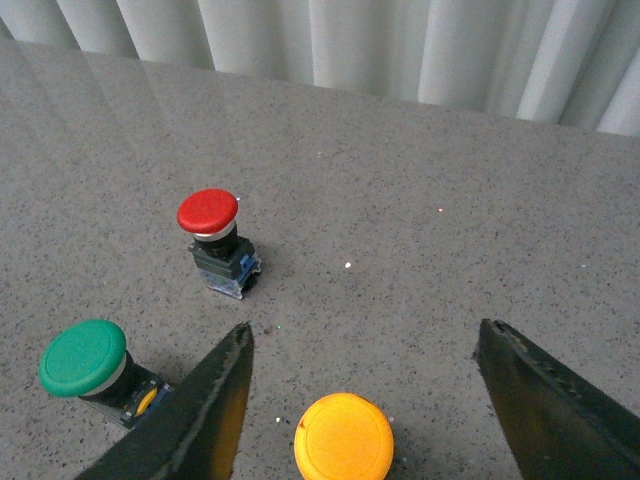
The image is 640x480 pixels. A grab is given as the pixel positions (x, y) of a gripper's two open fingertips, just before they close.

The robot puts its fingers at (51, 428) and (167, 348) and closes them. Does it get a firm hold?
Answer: Yes

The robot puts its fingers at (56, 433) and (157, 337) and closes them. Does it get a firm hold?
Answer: Yes

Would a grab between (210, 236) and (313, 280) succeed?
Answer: No

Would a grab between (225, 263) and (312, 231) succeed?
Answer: No

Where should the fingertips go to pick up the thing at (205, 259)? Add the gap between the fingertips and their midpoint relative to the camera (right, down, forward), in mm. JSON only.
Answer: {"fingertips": [[174, 254], [260, 224]], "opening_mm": 60, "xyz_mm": [-69, -4, 269]}

